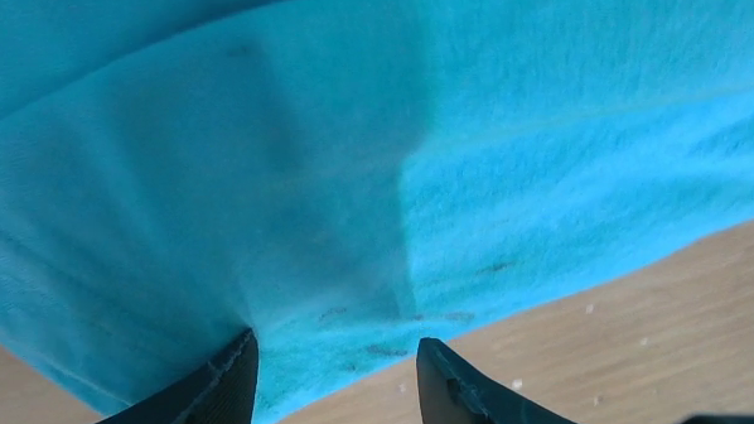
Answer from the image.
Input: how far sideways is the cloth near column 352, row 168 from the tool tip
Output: Just about 0.4 centimetres right.
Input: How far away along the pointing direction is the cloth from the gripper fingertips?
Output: Close to 1.2 centimetres.
